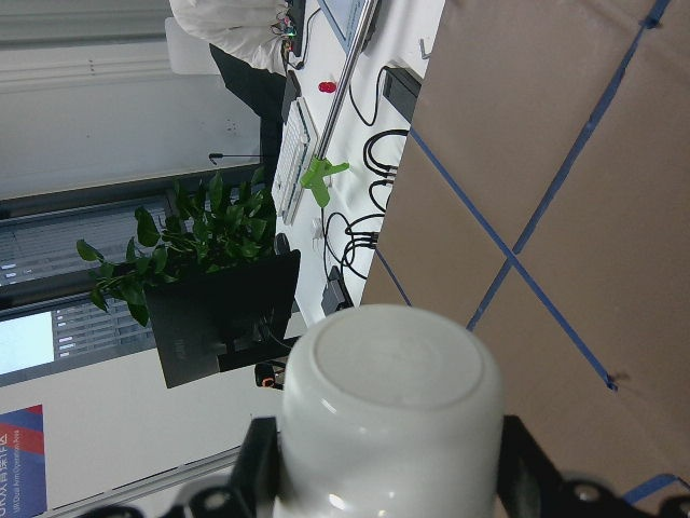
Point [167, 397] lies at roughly 2502 mm from the camera.
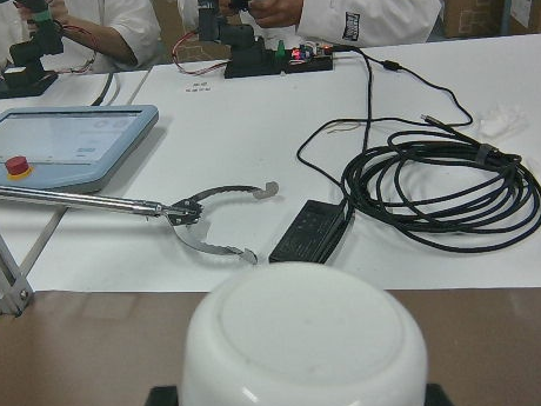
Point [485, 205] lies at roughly 624 mm from the camera.
